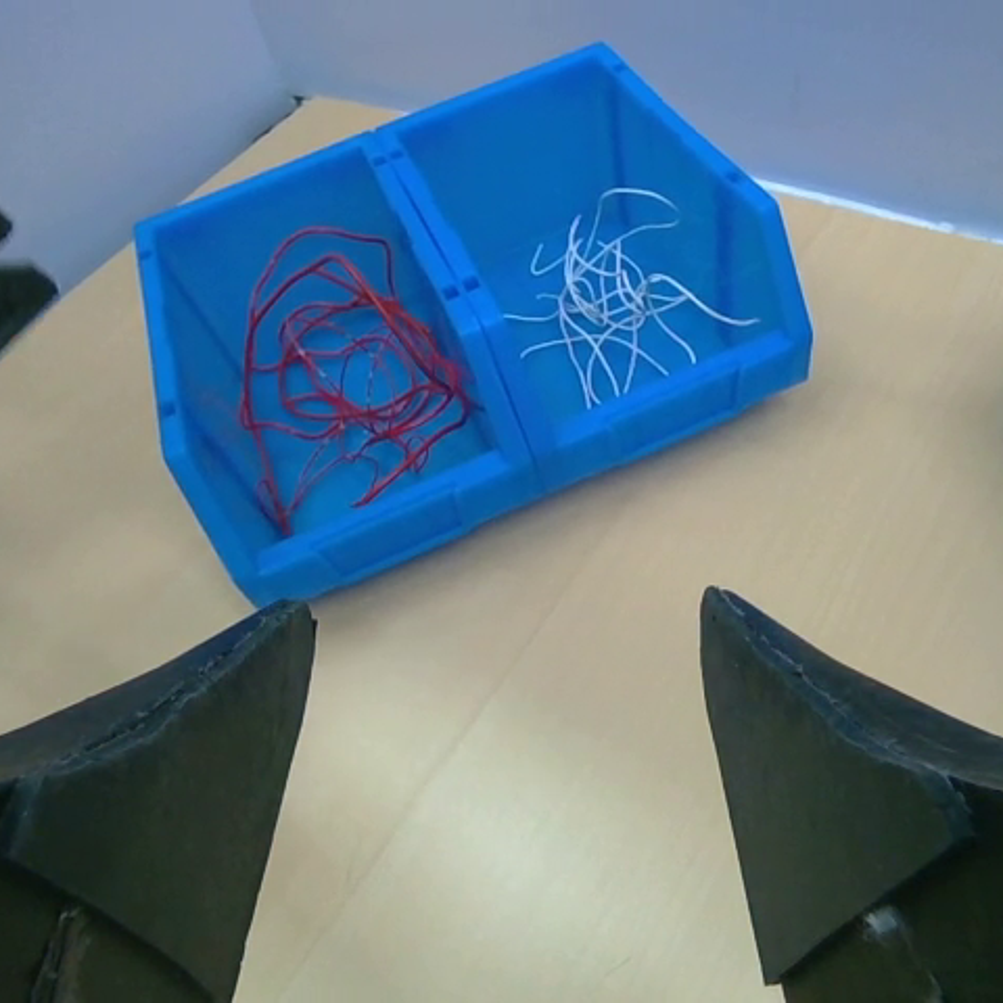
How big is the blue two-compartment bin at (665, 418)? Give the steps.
Actual size ≈ 29.9 cm
Edge pixels: (161, 437), (768, 192)
Apparent size = sqrt((768 - 161)^2 + (437 - 192)^2) = 655 px
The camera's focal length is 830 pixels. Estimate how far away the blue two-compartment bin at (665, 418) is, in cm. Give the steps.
Distance = focal length * actual size / apparent size = 830 * 29.9 / 655 = 37.9 cm
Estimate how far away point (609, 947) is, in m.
0.32
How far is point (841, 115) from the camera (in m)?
0.51
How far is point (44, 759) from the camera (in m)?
0.08
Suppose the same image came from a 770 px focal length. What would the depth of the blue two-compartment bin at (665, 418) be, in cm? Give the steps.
Distance = focal length * actual size / apparent size = 770 * 29.9 / 655 = 35.1 cm
